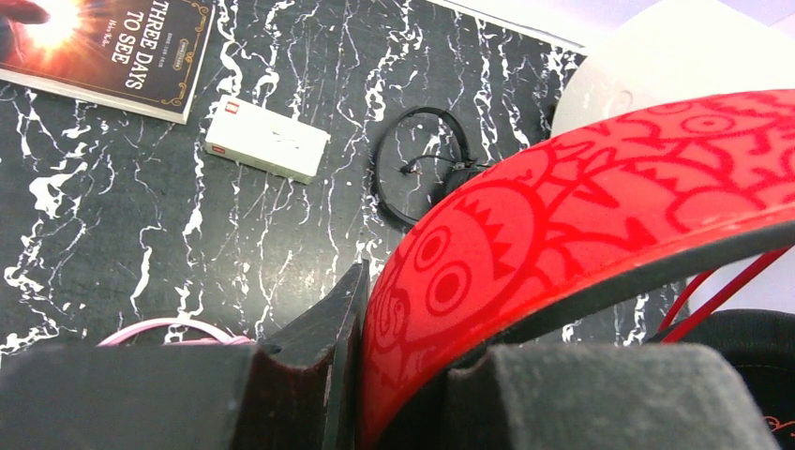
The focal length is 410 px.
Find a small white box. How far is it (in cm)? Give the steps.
Location: (258, 138)
Edges: (212, 122), (320, 160)
Size in the image = √((320 - 212)² + (160 - 122)²) = 114 px
Real size ≈ 11.1 cm
Depth = focal length · real size / size in the image = 410 · 11.1 / 114 = 39.9 cm
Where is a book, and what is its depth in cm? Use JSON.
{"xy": [106, 52], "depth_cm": 39.5}
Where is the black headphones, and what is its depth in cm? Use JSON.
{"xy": [465, 166], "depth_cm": 50.3}
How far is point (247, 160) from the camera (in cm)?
42.1
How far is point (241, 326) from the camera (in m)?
0.402
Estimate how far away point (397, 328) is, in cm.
7.1
